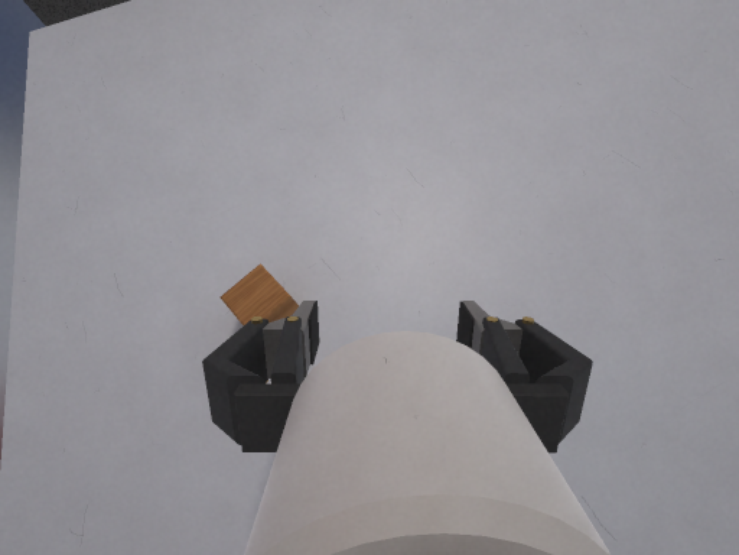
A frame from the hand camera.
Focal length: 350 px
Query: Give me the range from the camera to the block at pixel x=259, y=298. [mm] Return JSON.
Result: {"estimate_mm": 210}
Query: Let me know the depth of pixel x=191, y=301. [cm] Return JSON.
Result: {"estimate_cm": 24.9}
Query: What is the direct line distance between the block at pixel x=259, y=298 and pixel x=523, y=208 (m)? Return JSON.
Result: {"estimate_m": 0.194}
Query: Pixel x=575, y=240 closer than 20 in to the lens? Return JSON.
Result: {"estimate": true}
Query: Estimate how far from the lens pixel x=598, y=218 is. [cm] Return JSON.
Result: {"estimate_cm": 24.7}
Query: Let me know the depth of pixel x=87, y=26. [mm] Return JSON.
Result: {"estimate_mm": 395}
